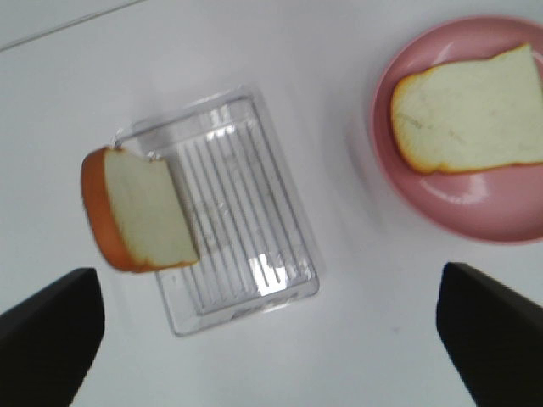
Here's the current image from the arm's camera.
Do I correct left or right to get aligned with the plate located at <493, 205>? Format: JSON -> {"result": "right"}
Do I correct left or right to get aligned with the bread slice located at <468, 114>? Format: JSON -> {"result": "right"}
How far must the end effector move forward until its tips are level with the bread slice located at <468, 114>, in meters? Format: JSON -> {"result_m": 0.27}
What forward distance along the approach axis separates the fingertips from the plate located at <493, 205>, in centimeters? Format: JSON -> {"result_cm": 25}
